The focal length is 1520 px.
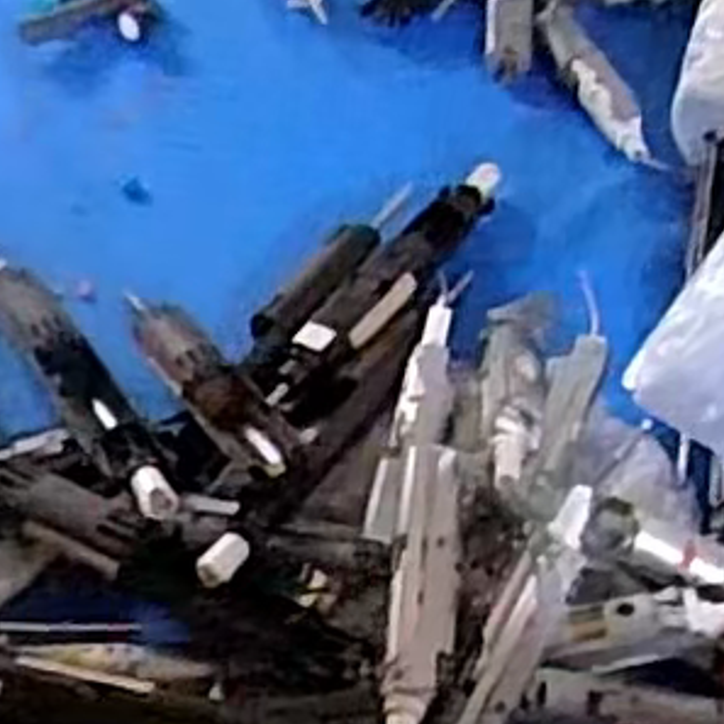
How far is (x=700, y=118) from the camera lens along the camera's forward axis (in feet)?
1.941

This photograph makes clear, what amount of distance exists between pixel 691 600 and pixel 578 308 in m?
0.134

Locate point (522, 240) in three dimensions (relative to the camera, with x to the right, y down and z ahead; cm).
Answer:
(6.0, -4.6, 56.7)

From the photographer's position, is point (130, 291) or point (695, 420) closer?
point (695, 420)

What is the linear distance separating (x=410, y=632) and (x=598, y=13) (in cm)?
34.1

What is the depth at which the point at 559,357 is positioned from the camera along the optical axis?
50.8 centimetres

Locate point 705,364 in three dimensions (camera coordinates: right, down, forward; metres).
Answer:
(0.088, 0.001, 0.389)

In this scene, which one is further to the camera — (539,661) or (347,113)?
(347,113)

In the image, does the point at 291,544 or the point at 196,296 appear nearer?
the point at 291,544

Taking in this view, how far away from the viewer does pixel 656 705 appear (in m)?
0.424

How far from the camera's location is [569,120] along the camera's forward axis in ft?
2.012

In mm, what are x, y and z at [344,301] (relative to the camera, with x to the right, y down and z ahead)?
(-6, -21, 521)

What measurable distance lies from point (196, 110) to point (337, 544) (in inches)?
9.64

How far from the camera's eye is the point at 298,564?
1.507ft

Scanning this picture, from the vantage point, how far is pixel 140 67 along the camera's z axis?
0.658 meters

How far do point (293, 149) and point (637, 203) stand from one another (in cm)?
14.2

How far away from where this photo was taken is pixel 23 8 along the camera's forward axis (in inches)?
26.78

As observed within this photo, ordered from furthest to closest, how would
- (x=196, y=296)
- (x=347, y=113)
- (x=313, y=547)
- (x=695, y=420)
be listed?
(x=347, y=113) → (x=196, y=296) → (x=313, y=547) → (x=695, y=420)

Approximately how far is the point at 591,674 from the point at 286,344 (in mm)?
159

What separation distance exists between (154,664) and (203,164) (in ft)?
0.814

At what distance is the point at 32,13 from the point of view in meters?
0.678

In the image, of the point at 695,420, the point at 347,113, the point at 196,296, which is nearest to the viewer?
the point at 695,420

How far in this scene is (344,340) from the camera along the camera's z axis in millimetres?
512
